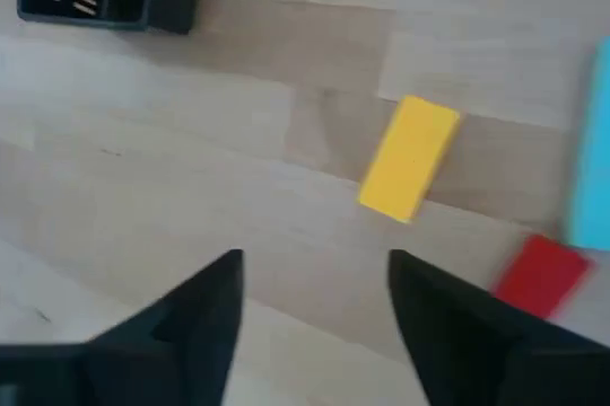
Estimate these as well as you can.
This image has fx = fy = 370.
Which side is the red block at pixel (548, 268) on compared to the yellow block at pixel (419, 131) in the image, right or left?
right
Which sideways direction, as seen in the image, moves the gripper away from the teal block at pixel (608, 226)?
left
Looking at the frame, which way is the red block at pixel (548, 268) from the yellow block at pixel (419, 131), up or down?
down
